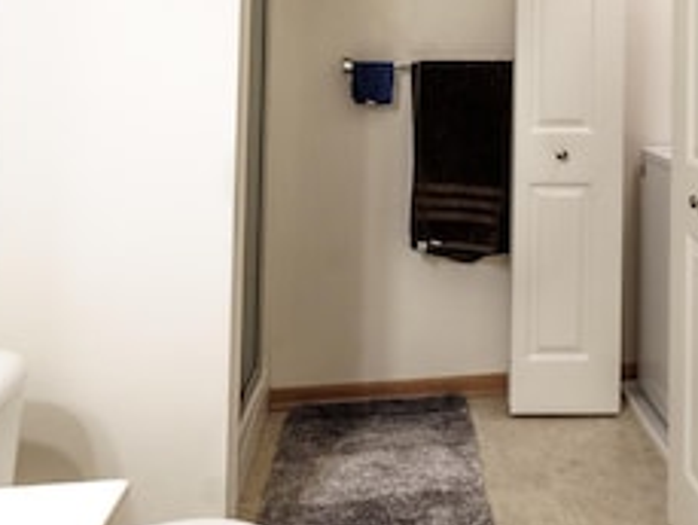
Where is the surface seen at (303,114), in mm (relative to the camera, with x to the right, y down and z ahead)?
(-139, -555, 2827)

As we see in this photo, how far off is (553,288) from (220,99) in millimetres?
1442

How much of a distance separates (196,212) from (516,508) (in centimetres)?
122

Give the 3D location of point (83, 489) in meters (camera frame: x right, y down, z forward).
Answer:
(-0.24, 0.21, 0.85)

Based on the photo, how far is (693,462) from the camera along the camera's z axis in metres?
1.80

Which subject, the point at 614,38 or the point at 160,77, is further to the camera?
the point at 614,38

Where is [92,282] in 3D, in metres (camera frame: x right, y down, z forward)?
(-0.50, 0.03, 1.76)

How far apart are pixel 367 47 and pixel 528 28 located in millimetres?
615

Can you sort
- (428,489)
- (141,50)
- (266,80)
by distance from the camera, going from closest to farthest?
(141,50), (428,489), (266,80)

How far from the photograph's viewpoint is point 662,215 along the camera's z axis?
2535mm

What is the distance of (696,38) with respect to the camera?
5.31 ft

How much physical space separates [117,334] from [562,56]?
1647 millimetres

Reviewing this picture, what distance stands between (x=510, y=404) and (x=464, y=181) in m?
0.82

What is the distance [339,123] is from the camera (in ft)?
9.29

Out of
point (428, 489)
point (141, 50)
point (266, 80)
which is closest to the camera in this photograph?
point (141, 50)

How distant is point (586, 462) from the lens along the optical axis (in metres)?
2.39

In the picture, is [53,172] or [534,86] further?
[534,86]

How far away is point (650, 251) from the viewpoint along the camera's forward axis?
267cm

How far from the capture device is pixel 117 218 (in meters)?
1.74

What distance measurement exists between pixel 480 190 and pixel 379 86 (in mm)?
517

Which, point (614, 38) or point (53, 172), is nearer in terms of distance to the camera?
point (53, 172)

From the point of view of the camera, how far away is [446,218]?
271cm

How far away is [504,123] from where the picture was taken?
8.72ft
